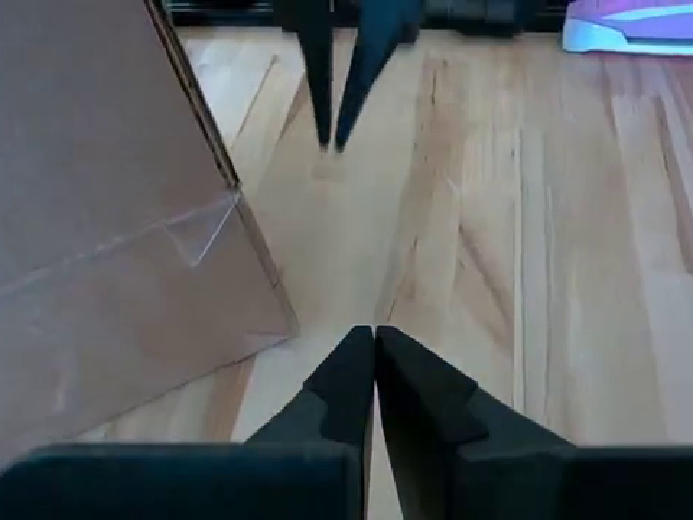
camera depth of the spot at <315, 252>: 40.1cm.
camera depth of the spot at <425, 491>: 7.1cm.
camera depth of the spot at <136, 88>: 16.8cm.
camera depth of the spot at <270, 296>: 30.3cm.
